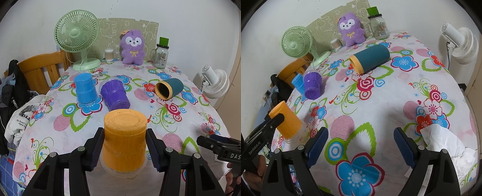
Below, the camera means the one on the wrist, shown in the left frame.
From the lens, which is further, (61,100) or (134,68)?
(134,68)

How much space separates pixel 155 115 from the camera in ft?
0.851

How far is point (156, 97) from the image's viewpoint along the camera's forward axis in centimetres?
32.0

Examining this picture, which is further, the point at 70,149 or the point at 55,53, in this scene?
the point at 55,53

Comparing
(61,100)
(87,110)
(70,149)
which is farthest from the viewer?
(61,100)

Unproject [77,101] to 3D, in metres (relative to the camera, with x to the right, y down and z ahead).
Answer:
(-0.139, 0.011, 0.299)

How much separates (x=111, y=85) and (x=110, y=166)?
7.31 inches

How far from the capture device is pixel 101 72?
1.505 feet

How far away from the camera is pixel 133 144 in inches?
4.01

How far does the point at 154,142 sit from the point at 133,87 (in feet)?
0.958

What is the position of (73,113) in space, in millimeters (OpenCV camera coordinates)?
(-134, 43, 262)

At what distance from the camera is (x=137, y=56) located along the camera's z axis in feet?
1.709

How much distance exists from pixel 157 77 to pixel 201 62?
599 mm

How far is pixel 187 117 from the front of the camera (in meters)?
0.250

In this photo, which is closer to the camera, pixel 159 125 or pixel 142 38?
pixel 159 125

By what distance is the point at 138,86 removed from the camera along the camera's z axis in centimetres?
37.2

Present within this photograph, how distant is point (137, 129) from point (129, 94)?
0.763ft

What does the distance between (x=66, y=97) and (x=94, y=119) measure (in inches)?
5.98

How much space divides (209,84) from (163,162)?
846 millimetres

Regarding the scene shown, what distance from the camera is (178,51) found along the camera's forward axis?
0.587 metres

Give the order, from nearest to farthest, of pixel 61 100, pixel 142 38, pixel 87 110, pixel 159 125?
1. pixel 159 125
2. pixel 87 110
3. pixel 61 100
4. pixel 142 38

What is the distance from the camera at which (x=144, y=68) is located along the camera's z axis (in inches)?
20.57

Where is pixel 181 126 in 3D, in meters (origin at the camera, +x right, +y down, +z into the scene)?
(0.165, 0.076, 0.227)
